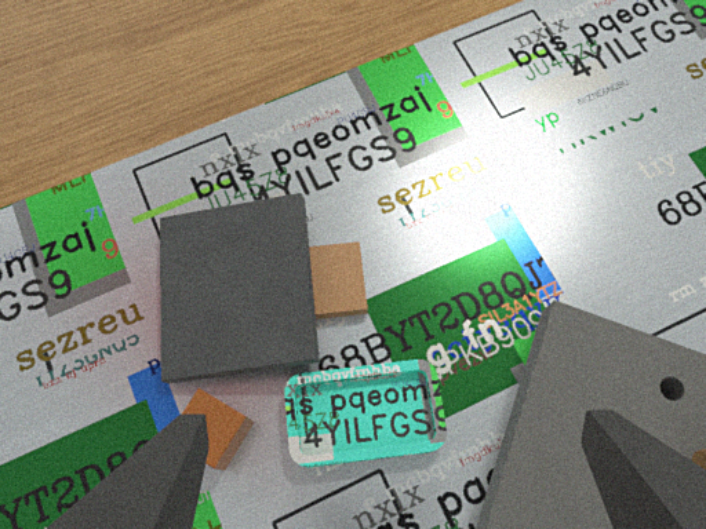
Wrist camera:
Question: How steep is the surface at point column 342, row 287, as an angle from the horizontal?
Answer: 0°

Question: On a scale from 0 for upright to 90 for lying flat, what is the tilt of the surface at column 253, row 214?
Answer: 80°

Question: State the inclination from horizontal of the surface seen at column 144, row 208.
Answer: 0°

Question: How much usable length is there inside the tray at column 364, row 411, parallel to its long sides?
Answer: 7 centimetres

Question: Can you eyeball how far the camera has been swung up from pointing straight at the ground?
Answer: 19°

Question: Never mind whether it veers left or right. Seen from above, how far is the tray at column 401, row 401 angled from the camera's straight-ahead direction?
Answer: 84°

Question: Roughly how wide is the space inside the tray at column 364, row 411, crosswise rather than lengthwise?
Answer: 4 centimetres

